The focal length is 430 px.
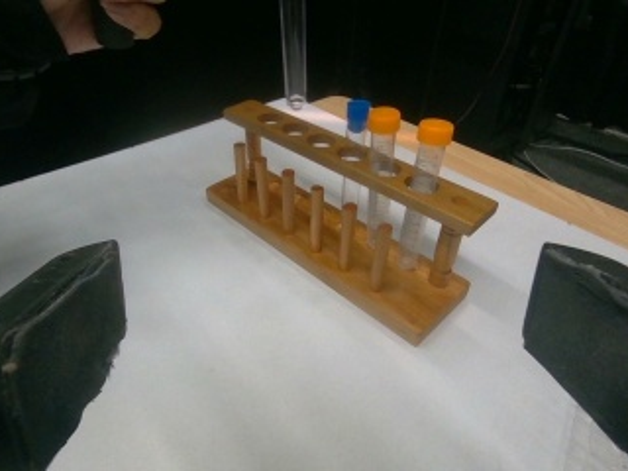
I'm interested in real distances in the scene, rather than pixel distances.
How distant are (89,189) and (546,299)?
447 millimetres

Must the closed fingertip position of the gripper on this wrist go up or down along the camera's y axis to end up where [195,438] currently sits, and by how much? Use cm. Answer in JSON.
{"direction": "down", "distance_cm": 10.7}

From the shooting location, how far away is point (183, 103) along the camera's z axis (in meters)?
1.13

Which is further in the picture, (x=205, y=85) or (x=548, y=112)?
(x=548, y=112)

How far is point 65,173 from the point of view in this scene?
0.45m

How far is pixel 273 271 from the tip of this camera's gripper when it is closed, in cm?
23.4

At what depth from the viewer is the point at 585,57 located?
190.1 centimetres

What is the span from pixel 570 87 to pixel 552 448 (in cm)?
216.1

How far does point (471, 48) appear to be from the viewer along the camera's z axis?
55.32 inches

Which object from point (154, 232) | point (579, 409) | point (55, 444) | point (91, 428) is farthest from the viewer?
point (154, 232)

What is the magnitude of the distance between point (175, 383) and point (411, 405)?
0.475 feet

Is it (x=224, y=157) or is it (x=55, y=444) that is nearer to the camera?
(x=55, y=444)

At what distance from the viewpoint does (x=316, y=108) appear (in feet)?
1.96

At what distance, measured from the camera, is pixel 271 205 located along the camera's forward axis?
38.7cm

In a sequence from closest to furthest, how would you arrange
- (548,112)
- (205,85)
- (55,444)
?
(55,444)
(205,85)
(548,112)

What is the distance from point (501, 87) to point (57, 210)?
1479 mm

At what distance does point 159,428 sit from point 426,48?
4.985 feet

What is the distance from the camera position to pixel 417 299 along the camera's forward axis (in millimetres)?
305

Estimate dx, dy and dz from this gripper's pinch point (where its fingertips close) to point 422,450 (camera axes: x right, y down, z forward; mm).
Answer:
(60, 110, 125)

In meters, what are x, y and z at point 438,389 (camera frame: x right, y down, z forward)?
(0.076, 0.095, 0.268)

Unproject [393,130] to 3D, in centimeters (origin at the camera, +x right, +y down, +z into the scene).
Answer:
(5.1, -6.9, 28.4)

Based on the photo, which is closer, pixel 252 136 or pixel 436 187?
pixel 436 187

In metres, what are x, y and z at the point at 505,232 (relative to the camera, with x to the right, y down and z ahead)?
(0.169, -0.003, 0.394)

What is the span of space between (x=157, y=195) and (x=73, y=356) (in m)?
0.38

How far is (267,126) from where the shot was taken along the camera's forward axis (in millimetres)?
358

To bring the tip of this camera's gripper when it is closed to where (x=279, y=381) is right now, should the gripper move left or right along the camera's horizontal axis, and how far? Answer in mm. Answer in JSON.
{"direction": "left", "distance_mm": 22}

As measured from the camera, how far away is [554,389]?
272 mm
